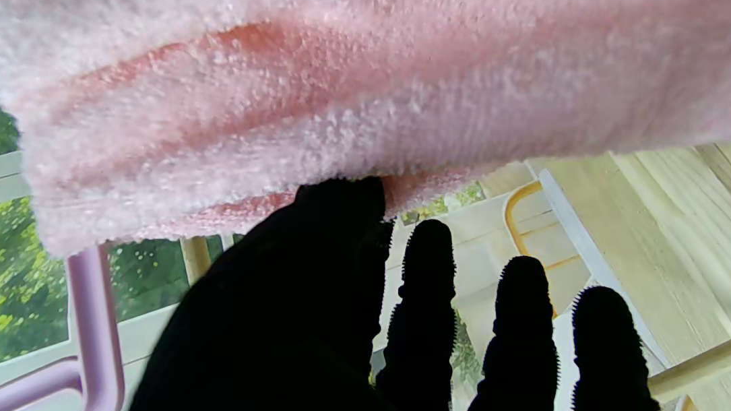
Point <472, 261> appears at a camera distance of 19.7 inches.
Point <671, 219> has a depth from the camera of 11.0 inches.
The range from the camera to point <5, 134> is 22.3 inches.
The z-distance from the camera to point <509, 197> is 21.2 inches.
Straight-line distance, point <12, 181> to point <5, 134>: 3.7 inches.
The distance between the camera and point <12, 181> comes out to 21.0 inches.
